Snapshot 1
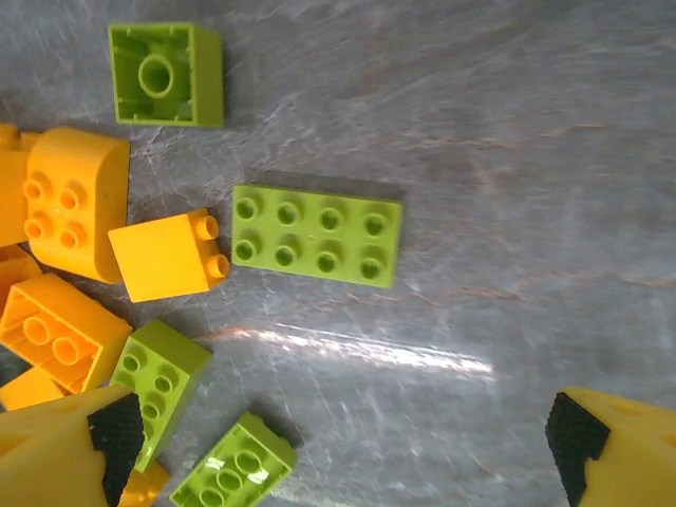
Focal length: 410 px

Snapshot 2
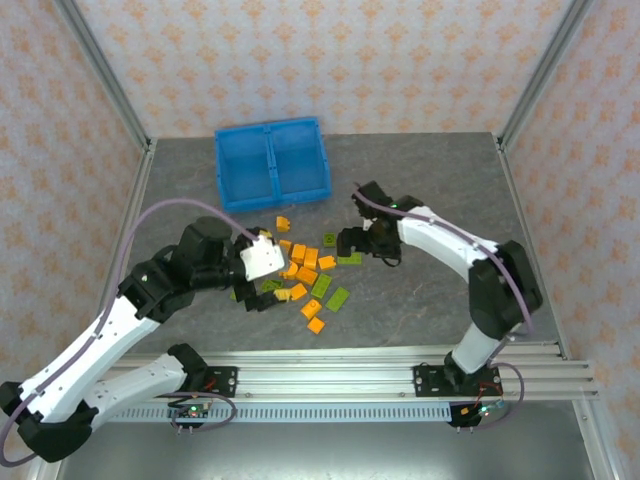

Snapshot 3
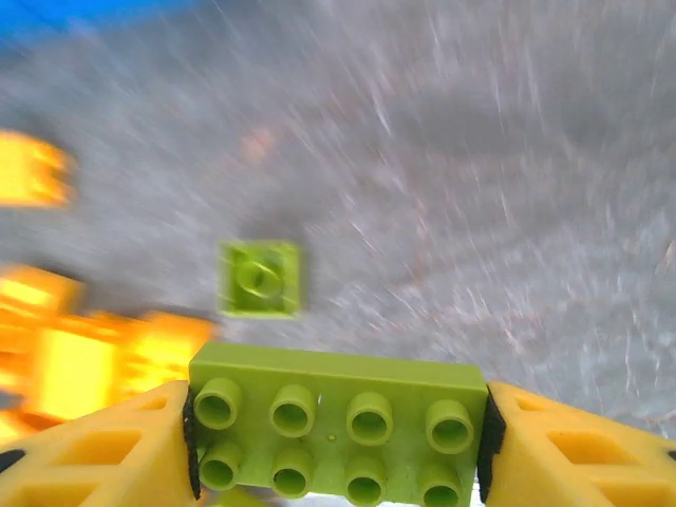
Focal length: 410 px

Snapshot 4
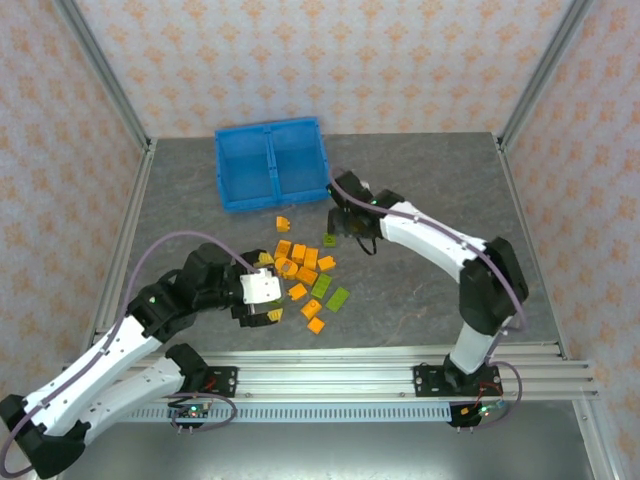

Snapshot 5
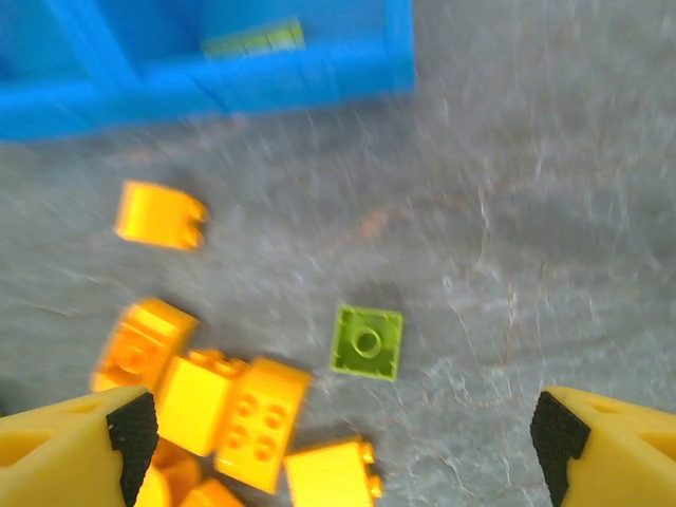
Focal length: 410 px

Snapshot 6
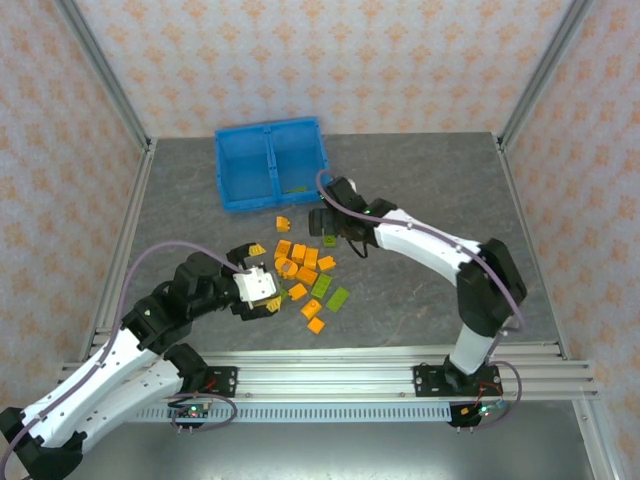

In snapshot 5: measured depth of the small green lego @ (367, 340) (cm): 20.4
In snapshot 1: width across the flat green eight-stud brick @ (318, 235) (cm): 3.1
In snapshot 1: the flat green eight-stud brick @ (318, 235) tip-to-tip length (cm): 6.3
